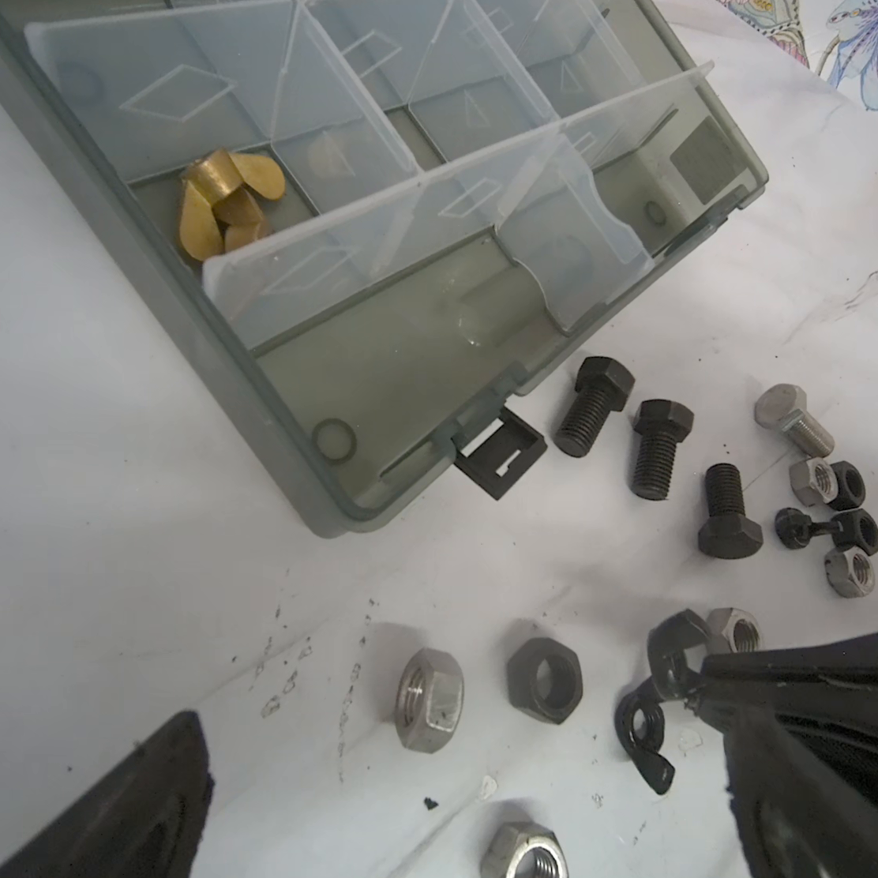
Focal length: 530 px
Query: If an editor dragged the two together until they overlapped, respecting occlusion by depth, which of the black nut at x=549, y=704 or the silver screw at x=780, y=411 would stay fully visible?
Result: the black nut
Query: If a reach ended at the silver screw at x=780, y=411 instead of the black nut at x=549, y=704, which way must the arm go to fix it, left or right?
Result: left
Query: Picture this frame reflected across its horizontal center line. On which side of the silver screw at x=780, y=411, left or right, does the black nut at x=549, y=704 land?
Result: left
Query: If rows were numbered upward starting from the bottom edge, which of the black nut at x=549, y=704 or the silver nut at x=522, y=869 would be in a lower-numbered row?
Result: the silver nut
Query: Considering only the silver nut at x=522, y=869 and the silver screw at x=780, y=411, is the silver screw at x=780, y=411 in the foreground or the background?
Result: the background
